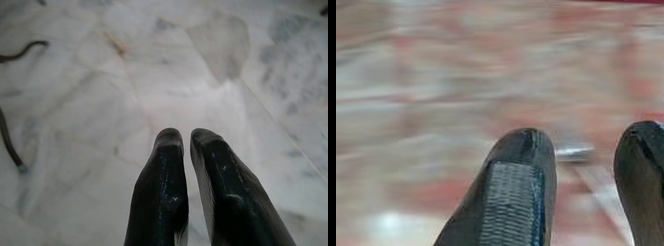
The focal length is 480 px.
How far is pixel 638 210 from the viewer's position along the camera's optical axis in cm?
8.5

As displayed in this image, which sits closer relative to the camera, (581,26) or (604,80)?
(604,80)

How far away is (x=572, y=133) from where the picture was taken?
1.411 feet

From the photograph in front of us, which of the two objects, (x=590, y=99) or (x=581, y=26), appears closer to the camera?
(x=590, y=99)

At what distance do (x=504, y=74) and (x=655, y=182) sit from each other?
20.08 inches

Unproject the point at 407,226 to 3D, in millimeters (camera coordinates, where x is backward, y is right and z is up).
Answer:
(-330, -61, -69)

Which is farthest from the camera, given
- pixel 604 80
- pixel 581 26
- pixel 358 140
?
pixel 581 26

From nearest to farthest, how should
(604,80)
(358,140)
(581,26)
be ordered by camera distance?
(358,140) < (604,80) < (581,26)

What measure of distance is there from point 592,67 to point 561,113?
14.4 centimetres

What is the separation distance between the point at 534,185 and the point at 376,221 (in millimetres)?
286

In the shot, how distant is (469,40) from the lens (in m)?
0.773

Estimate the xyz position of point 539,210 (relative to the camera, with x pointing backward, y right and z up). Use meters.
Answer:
(-0.066, 0.006, -0.012)

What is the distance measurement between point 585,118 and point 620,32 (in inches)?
14.45

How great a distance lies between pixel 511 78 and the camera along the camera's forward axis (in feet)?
1.854

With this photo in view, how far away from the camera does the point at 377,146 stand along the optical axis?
434 millimetres

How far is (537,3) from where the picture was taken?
949 millimetres

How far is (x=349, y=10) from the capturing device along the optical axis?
97.5 cm

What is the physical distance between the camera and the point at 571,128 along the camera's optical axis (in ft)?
1.444

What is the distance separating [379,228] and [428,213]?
33 mm

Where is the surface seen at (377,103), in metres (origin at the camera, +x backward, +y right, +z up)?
(-0.520, -0.127, 0.021)

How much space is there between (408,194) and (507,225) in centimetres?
30.9

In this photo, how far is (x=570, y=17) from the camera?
86.0cm
